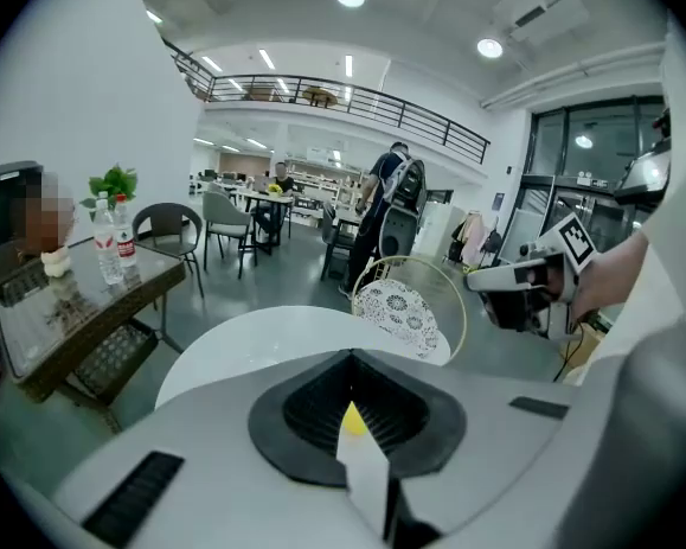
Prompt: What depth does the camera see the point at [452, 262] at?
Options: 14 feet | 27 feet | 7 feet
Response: 14 feet

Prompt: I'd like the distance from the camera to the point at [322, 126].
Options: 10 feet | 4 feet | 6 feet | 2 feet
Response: 10 feet

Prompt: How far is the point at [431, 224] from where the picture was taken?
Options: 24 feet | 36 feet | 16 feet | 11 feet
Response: 16 feet

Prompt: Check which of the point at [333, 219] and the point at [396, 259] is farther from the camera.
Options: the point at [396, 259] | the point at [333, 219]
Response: the point at [333, 219]

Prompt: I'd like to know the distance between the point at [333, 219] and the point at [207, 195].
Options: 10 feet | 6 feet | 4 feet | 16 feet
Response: 4 feet

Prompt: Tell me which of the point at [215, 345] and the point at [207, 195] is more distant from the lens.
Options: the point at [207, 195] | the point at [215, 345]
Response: the point at [207, 195]

